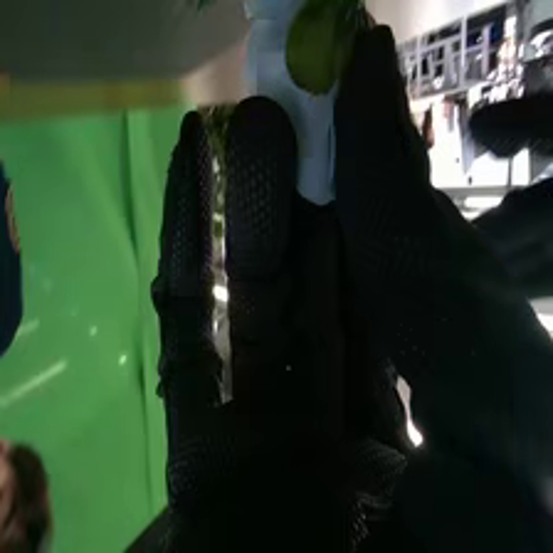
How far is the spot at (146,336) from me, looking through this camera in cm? 130.4
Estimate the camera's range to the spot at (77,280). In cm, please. 107.1
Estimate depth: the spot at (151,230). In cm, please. 128.4
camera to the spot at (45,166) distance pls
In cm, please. 98.1
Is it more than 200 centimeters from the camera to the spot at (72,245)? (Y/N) N
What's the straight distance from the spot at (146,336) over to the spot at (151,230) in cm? 28.1
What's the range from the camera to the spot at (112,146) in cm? 113.7
